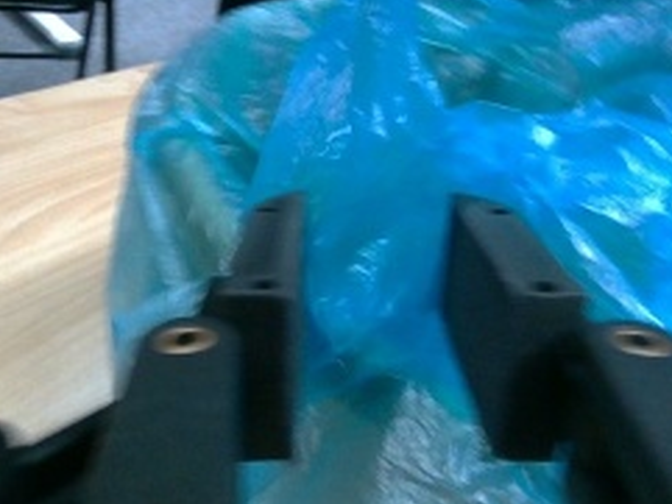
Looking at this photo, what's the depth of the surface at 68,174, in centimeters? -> about 40.9 cm
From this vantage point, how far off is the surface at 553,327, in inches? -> about 3.0 in
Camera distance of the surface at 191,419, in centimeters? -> about 5.8 cm
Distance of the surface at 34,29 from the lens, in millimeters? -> about 1607 mm
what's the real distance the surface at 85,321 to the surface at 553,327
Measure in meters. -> about 0.304 m
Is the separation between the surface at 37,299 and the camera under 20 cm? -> nope
